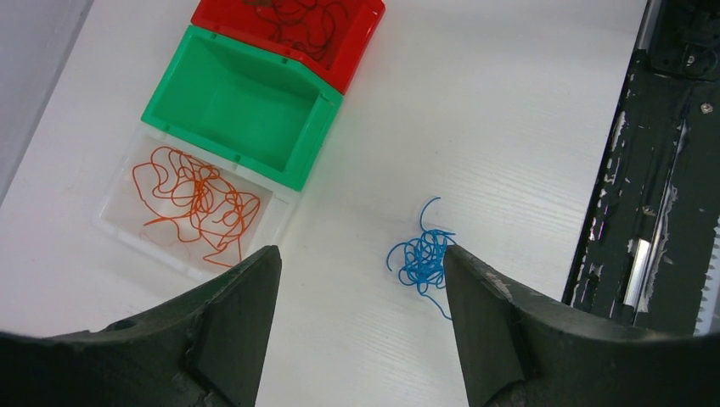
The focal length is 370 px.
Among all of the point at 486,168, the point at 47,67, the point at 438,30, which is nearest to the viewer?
the point at 486,168

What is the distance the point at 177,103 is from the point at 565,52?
0.448m

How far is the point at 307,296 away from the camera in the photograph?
0.417 metres

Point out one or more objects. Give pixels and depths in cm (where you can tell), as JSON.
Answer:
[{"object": "green bin", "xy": [247, 105], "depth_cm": 46.1}, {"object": "clear tray", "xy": [115, 216]}]

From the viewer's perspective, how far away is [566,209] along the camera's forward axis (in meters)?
0.394

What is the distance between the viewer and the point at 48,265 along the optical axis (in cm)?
46.6

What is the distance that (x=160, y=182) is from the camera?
0.419m

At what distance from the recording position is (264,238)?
0.394 meters

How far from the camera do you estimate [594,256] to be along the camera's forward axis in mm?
383

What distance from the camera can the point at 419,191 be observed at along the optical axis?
1.370ft

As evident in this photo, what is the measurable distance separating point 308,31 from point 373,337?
0.376 metres

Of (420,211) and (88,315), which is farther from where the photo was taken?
(88,315)

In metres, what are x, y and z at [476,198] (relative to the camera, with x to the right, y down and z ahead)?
(0.124, -0.006, 0.408)

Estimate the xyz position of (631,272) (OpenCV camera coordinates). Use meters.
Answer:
(0.274, 0.070, 0.375)

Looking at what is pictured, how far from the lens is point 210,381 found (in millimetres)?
81

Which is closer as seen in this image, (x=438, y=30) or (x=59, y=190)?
(x=438, y=30)

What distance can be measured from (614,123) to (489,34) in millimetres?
173

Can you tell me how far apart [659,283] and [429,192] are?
24.9 centimetres
